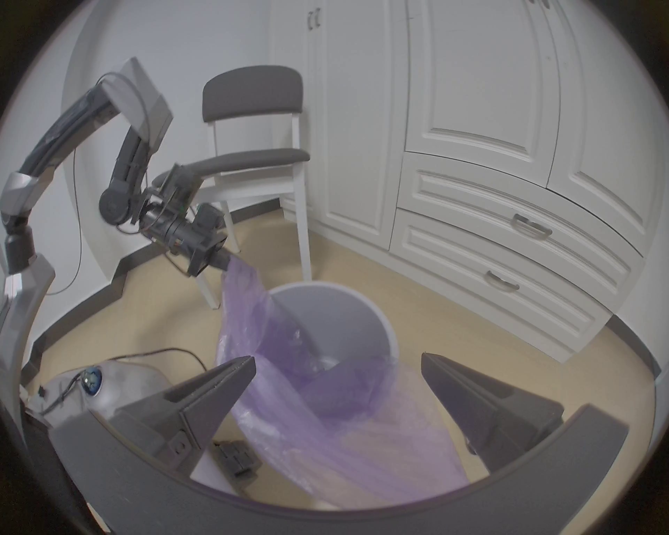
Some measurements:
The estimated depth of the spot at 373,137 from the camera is 50.9 centimetres.
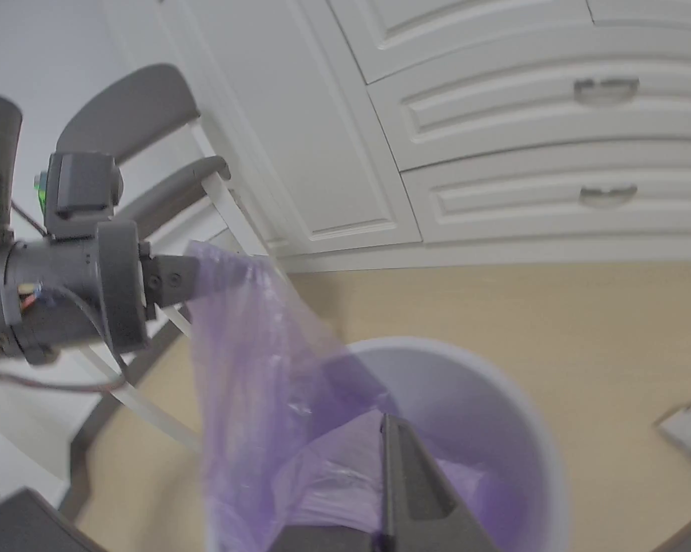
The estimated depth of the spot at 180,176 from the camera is 28.0 centimetres.
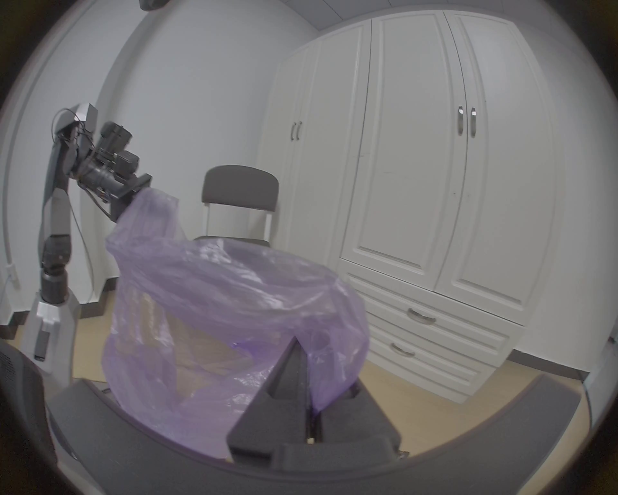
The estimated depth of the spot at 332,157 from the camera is 69.6 centimetres.
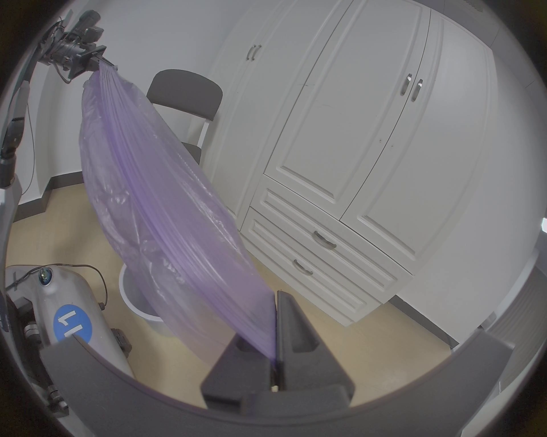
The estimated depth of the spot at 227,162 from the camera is 74.1 centimetres.
